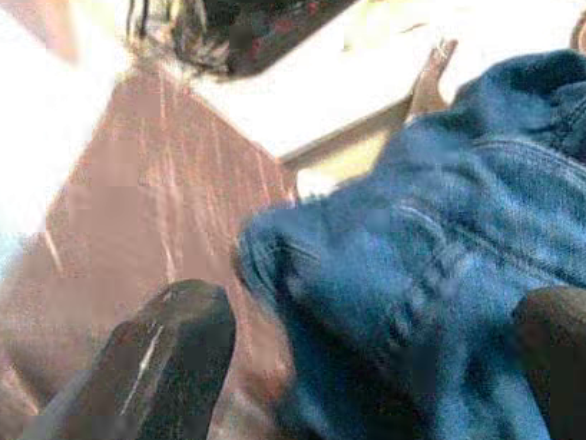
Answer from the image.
Measured from the camera, the closer of the surface at (454, 43) and the surface at (59, 361) is the surface at (59, 361).
Measured from the camera, the surface at (463, 330) is 16 cm away.
From the lens, the surface at (568, 250) is about 17 cm away.
The surface at (502, 20) lies at roughly 48 cm from the camera.
The distance between the lens and the surface at (510, 267) is 17 cm.
The depth of the surface at (459, 16) is 54 cm.
